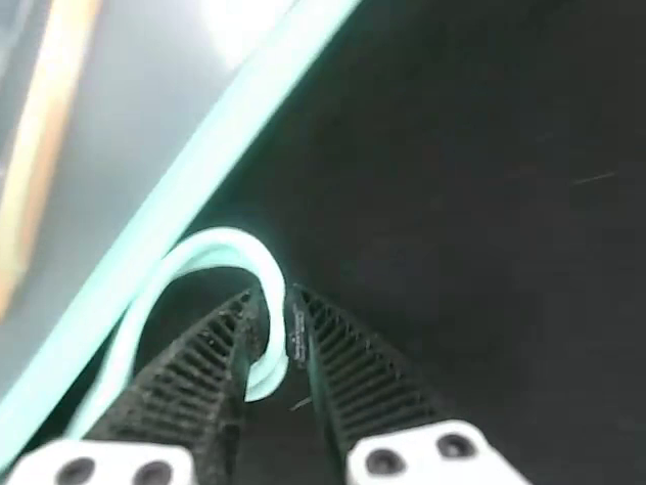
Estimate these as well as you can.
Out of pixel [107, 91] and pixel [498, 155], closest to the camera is pixel [107, 91].
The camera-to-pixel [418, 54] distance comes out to 16.7 cm.
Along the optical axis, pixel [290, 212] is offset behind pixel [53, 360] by 2.6 cm.
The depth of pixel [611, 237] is 19.6 cm.
